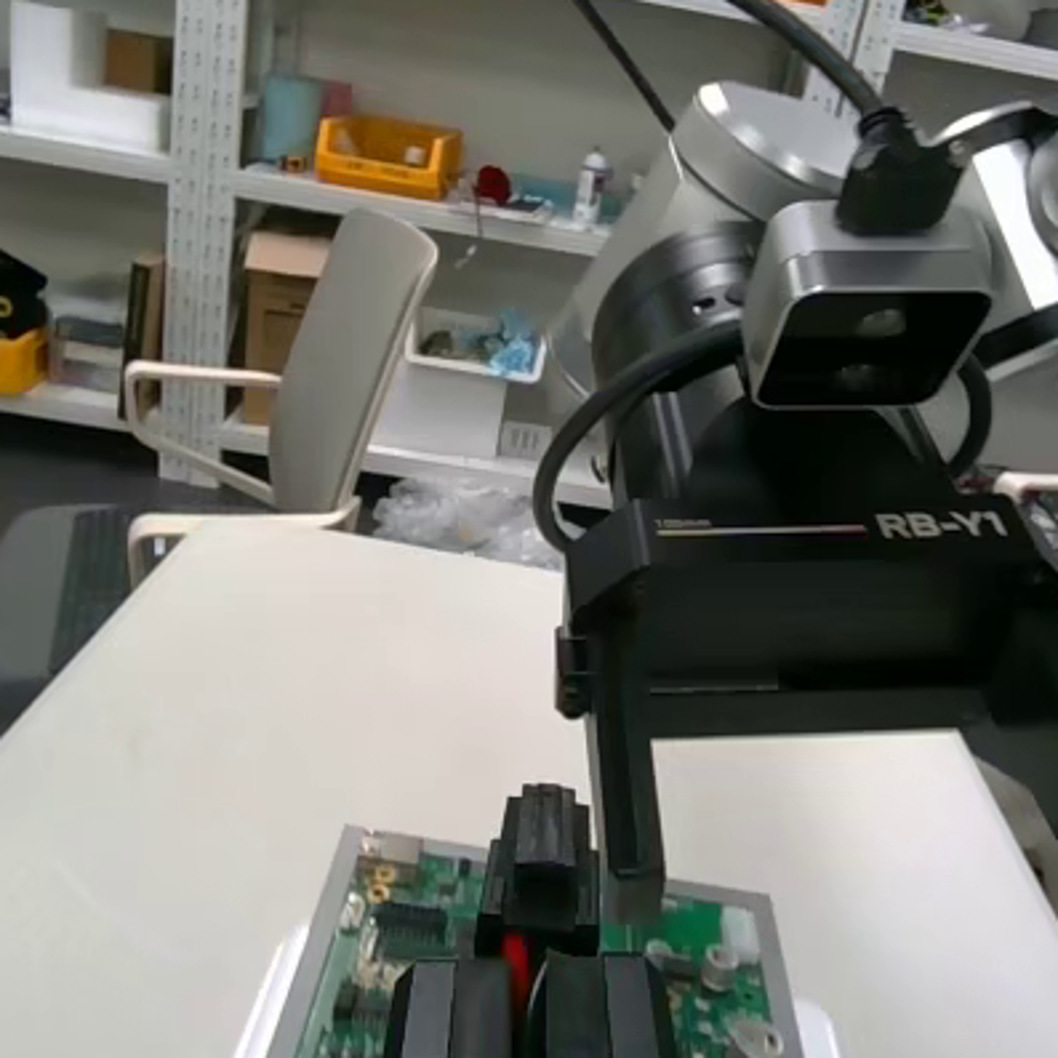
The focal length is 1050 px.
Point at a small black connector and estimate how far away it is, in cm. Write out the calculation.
Location: (891, 179)
Opposite edges: (851, 164), (953, 193)
Apparent size = √((953 − 851)² + (193 − 164)²) = 106 px
Actual size ≈ 2.0 cm
Distance = focal length × actual size / apparent size = 1050 × 2.0 / 106 = 19.8 cm
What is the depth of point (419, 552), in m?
1.068
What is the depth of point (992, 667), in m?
0.253
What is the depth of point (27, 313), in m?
2.778
